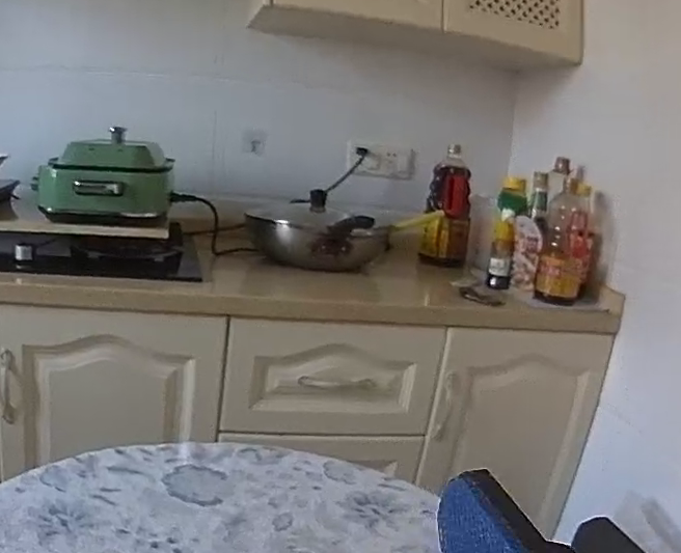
[request] Range to the hob? Not visible? Then just say "null".
[reply] 1.13 m
